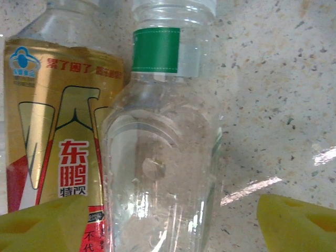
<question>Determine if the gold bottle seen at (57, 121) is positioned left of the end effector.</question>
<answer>Yes</answer>
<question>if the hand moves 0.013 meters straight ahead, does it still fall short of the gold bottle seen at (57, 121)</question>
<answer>Yes</answer>
